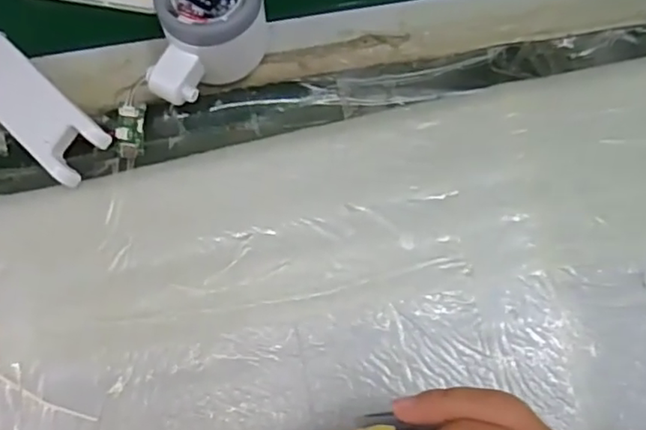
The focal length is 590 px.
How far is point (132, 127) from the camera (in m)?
0.347
